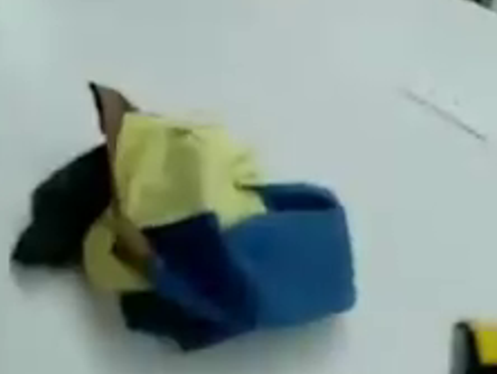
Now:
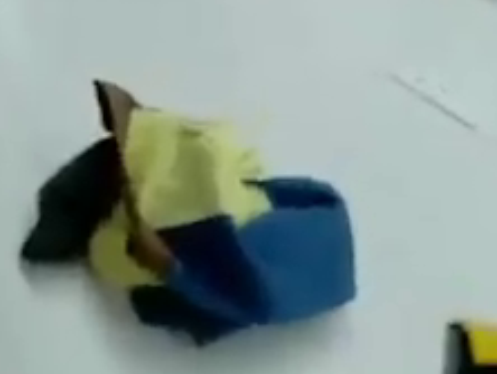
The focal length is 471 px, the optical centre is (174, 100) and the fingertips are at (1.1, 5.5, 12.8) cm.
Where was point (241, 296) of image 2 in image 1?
[226, 298]
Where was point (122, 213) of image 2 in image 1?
[110, 214]
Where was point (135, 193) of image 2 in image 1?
[122, 193]
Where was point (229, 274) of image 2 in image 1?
[214, 274]
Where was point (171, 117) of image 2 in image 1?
[168, 121]
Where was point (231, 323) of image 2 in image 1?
[219, 329]
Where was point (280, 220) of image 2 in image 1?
[273, 223]
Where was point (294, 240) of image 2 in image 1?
[287, 243]
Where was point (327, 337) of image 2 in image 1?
[323, 347]
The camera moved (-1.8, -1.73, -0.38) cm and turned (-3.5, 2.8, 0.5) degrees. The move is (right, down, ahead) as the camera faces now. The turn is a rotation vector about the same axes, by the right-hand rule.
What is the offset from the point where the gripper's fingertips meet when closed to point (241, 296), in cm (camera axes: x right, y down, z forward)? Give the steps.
Same point in image 1: (226, 298)
Lens distortion: large, but it has little effect on this depth
Corrected for the turn = (226, 298) rotated by (3.5, -2.8, -0.5) degrees = (203, 264)
Parallax in x = 203 − 241 = -38 px
Pixels from centre = 203 − 174 = 29 px
Depth = (focal length × move right − pixels from centre × move ahead) / parallax = (471 × (-1.8) − 29 × (-0.38)) / (-38) = (-847.8 − (-11.02)) / (-38) = -836.78 / (-38) = 22.0 cm
Right of the camera ≈ 3.3 cm
Down from the camera ≈ 9.8 cm
From the fingertips = (right, down, depth) − fingertips = (3.3, 9.8, 22.0) − (1.1, 5.5, 12.8) = (2.2, 4.3, 9.2) cm
Would the fingertips close on that exact spot? no
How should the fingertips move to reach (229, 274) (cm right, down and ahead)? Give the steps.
Same point in image 1: (214, 274)
Lens distortion: small
Corrected for the turn = (214, 274) rotated by (3.5, -2.8, -0.5) degrees = (192, 241)
Parallax in x = 192 − 229 = -37 px
Pixels from centre = 192 − 174 = 18 px
Depth = (focal length × move right − pixels from centre × move ahead) / parallax = (471 × (-1.8) − 18 × (-0.38)) / (-37) = (-847.8 − (-6.84)) / (-37) = -840.96 / (-37) = 22.7 cm
Right of the camera ≈ 2.8 cm
Down from the camera ≈ 8.9 cm
From the fingertips = (right, down, depth) − fingertips = (2.8, 8.9, 22.7) − (1.1, 5.5, 12.8) = (1.7, 3.4, 9.9) cm
Would the fingertips close on that exact spot? no
